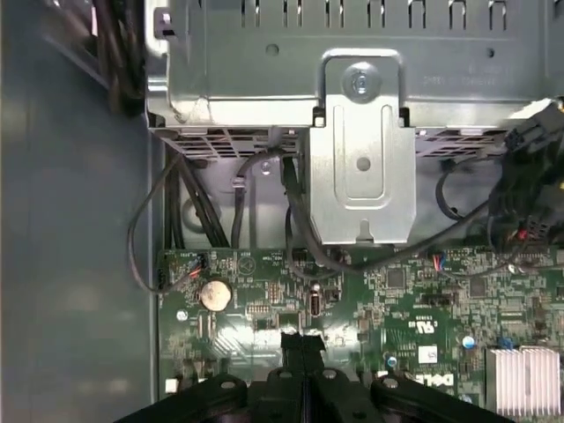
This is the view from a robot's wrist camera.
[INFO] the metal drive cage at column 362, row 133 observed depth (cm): 15.9
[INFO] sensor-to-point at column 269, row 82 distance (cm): 15.8
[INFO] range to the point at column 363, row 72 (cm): 15.9
